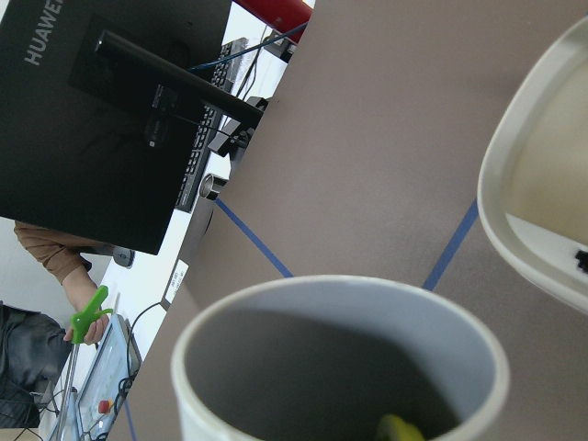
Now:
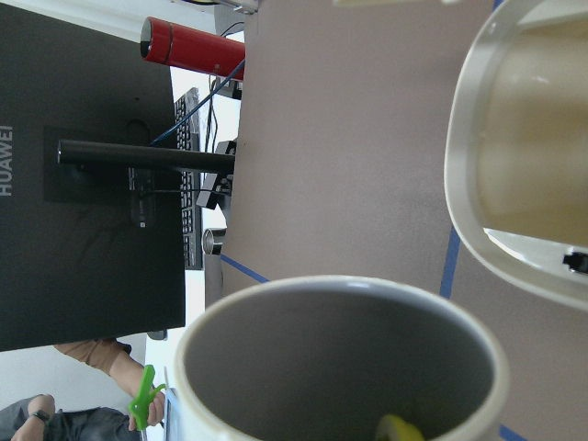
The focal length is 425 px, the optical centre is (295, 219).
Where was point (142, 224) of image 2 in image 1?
[152, 143]
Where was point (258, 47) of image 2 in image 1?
[325, 14]
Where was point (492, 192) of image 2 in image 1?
[523, 188]
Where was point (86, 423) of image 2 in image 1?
[22, 322]
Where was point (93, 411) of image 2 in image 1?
[32, 313]
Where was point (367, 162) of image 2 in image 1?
[395, 151]
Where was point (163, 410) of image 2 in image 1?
[103, 332]
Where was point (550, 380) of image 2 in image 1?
hidden
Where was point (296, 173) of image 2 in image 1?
[320, 142]
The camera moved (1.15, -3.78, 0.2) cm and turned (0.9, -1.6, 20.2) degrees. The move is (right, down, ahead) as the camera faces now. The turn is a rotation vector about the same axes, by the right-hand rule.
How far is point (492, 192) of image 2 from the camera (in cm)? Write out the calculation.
In image 1: (523, 188)
Lens distortion: small
With the camera's turn undone = (523, 188) rotated by (-0.9, 1.6, -20.2) degrees = (514, 114)
Disparity in y = 114 − 192 = -78 px
Pixels from centre = 114 − 219 = -105 px
Depth = (focal length × move down − pixels from centre × move ahead) / disparity = (425 × (-3.78) − (-105) × 0.2) / (-78) = (-1606.5 − (-21)) / (-78) = -1585.5 / (-78) = 20.3 cm
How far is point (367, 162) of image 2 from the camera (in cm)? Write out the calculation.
In image 1: (395, 151)
Lens distortion: small
With the camera's turn undone = (395, 151) rotated by (-0.9, 1.6, -20.2) degrees = (378, 125)
Disparity in y = 125 − 162 = -37 px
Pixels from centre = 125 − 219 = -94 px
Depth = (focal length × move down − pixels from centre × move ahead) / disparity = (425 × (-3.78) − (-94) × 0.2) / (-37) = (-1606.5 − (-18.8)) / (-37) = -1587.7 / (-37) = 42.9 cm
